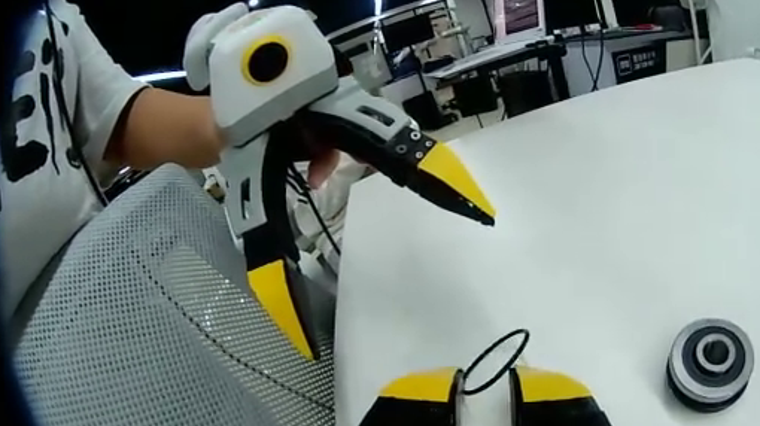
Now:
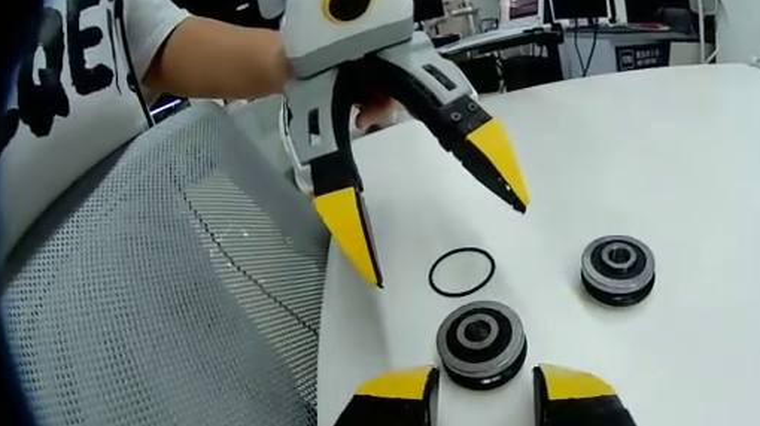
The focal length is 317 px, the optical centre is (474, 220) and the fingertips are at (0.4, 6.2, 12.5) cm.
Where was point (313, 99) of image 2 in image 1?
[246, 168]
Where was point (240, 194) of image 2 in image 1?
[209, 268]
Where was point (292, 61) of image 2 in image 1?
[225, 131]
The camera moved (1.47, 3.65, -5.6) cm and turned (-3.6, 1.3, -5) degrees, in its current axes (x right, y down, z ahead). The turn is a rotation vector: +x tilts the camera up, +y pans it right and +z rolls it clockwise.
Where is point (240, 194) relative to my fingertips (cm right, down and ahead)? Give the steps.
Match in image 1: (209, 268)
Lens distortion: too large to triangulate
Depth by eye ≈ 20.4 cm
Right of the camera ≈ -18.9 cm
Down from the camera ≈ -2.1 cm
Offset = (right, down, depth) − fingertips = (-18.9, -2.1, 20.4) − (0.4, 6.2, 12.5) = (-19.3, -8.3, 7.9) cm
Would closing now pinch that exact spot? no
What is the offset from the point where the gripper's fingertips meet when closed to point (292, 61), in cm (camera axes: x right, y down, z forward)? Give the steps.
Match in image 1: (225, 131)
Lens distortion: large, but it has little effect on this depth
Corrected for the turn = (225, 131) rotated by (3.6, -1.3, 5) degrees = (217, 84)
Disparity in x = 217 − 292 = -75 px
Pixels from centre = 217 − 474 = -257 px
Depth = (focal length × move right − pixels from centre × move ahead) / disparity = (317 × 1.47 − (-257) × (-5.6)) / (-75) = (465.99 − 1439.2) / (-75) = -973.21 / (-75) = 13.0 cm
Right of the camera ≈ -9.5 cm
Down from the camera ≈ -8.3 cm
Offset = (right, down, depth) − fingertips = (-9.5, -8.3, 13.0) − (0.4, 6.2, 12.5) = (-9.9, -14.5, 0.5) cm
Would closing now pinch that exact spot? no
